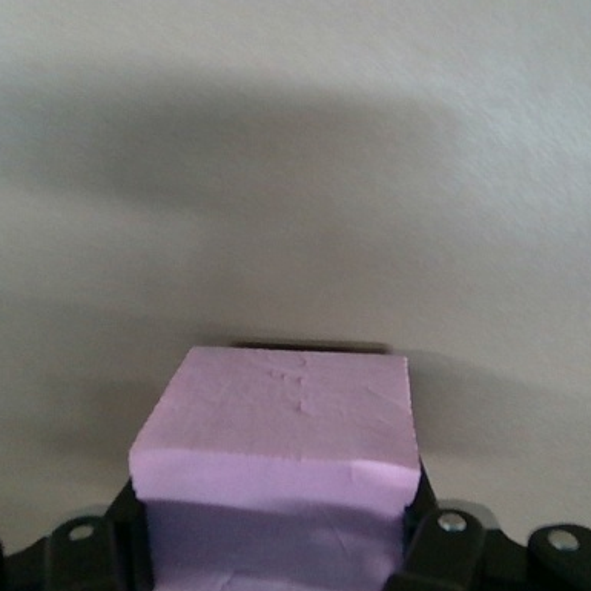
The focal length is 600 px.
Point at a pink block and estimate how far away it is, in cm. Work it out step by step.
Position in the image: (274, 459)
Edge pixels: (132, 481), (416, 481)
Size in pixels = 416 − 132 = 284 px
Real size ≈ 5.9 cm
Distance = focal length × real size ÷ size in pixels = 600 × 5.9 ÷ 284 = 12.5 cm
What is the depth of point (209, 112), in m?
0.173
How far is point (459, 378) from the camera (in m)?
0.183
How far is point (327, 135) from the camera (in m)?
0.172
